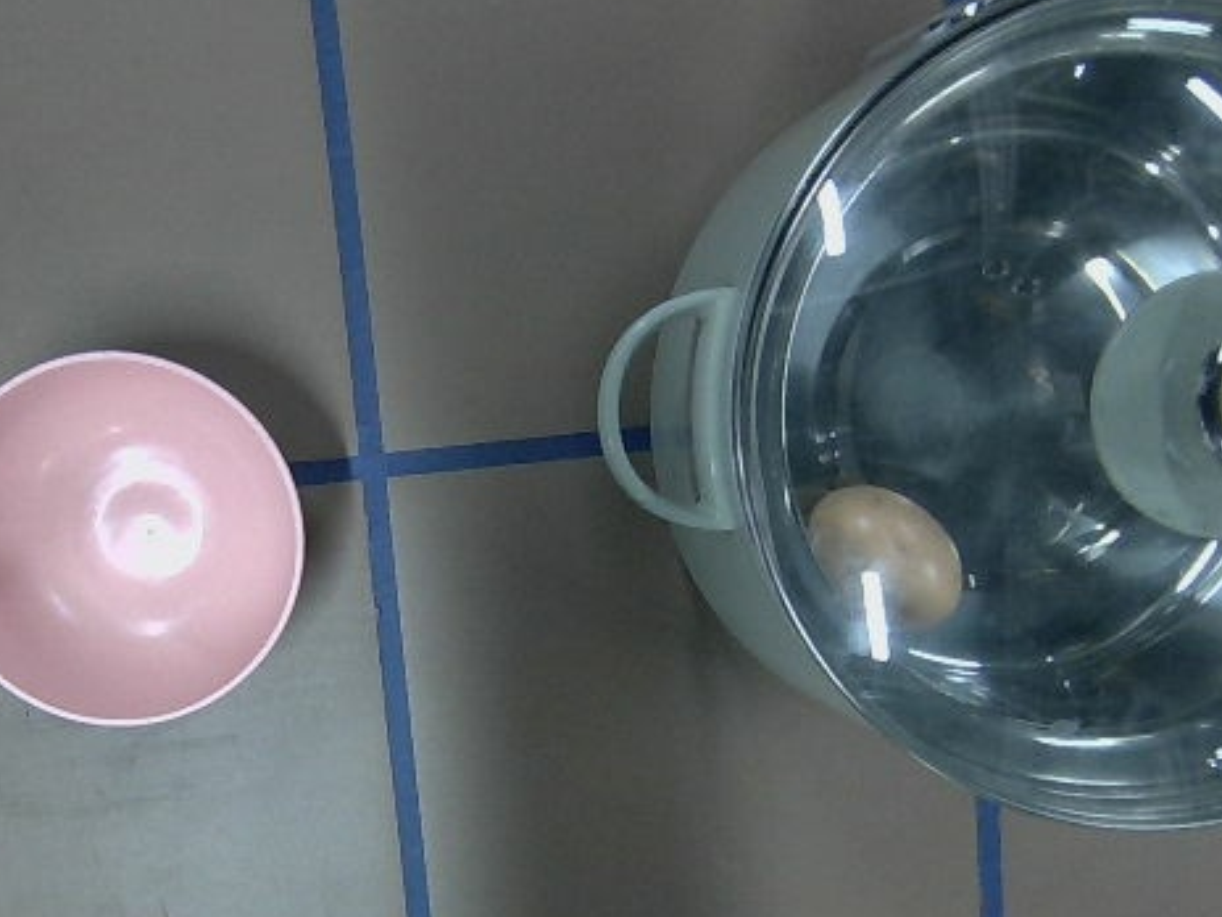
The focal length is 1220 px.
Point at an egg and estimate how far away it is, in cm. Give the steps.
Position in the image: (862, 525)
Edges: (827, 494), (948, 615)
Apparent size = √((948 - 827)² + (615 - 494)²) = 171 px
Physical size ≈ 5.8 cm
Depth = focal length · physical size / apparent size = 1220 · 5.8 / 171 = 41.4 cm
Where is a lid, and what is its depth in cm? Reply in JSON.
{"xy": [1004, 420], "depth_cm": 44.7}
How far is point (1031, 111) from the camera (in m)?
0.395
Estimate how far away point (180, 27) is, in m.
0.467
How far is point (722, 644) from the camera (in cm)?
49.8
